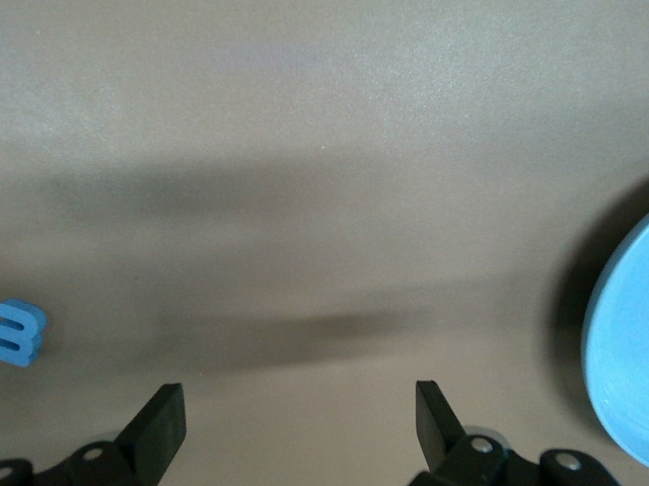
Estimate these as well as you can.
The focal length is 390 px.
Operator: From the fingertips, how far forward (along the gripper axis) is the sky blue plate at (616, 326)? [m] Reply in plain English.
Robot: For the fingertips to be even with the sky blue plate, the arm must advance 0.051 metres.
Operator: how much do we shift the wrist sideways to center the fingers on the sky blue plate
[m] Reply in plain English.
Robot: The lateral offset of the sky blue plate from the gripper fingertips is 0.171 metres to the right.
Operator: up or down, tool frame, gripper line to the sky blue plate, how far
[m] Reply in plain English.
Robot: Seen from the wrist camera, the sky blue plate sits off the gripper axis vertically, at 0.008 metres up.
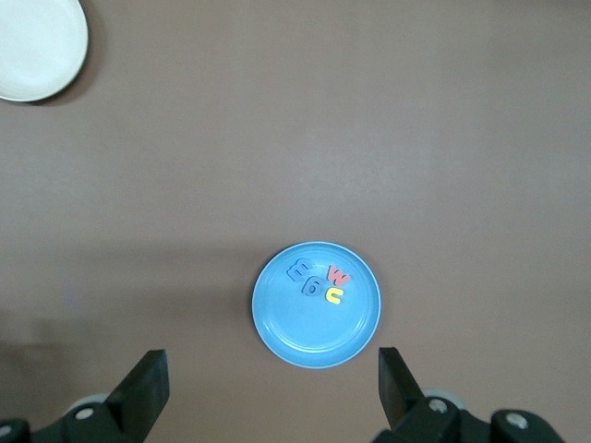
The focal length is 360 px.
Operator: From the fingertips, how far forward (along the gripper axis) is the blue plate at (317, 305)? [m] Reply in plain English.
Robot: For the fingertips to be even with the blue plate, the arm must advance 0.391 metres.
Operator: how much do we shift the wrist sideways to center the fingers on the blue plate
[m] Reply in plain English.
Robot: The lateral offset of the blue plate from the gripper fingertips is 0.046 metres to the right.
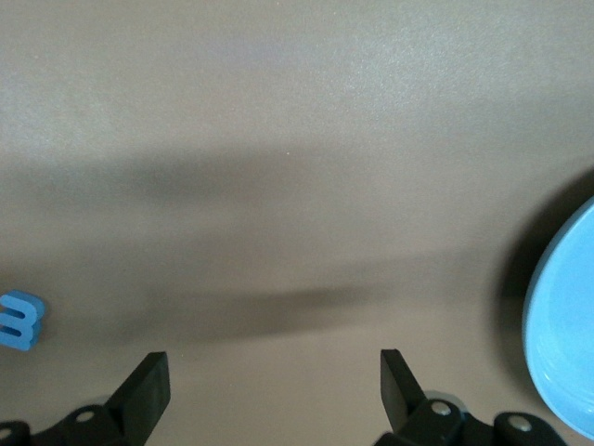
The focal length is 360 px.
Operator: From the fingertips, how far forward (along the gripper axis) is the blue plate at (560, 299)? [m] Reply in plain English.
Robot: For the fingertips to be even with the blue plate, the arm must advance 0.054 metres.
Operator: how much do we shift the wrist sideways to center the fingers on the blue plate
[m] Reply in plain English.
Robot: The lateral offset of the blue plate from the gripper fingertips is 0.171 metres to the right.
